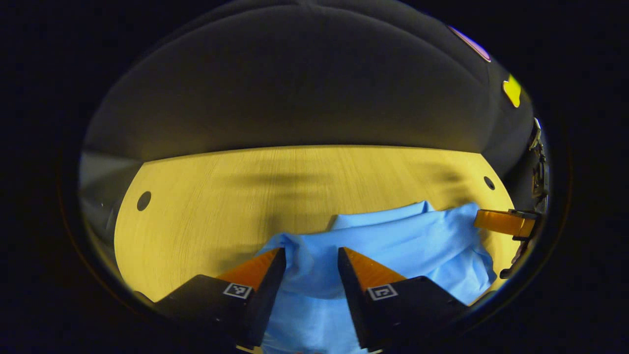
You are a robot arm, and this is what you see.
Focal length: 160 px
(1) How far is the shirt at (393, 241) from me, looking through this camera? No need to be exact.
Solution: roughly 16 centimeters
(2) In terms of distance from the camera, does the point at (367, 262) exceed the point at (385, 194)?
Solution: nope
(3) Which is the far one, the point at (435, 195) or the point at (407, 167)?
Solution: the point at (407, 167)
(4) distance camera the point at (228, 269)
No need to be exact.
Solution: roughly 14 centimeters
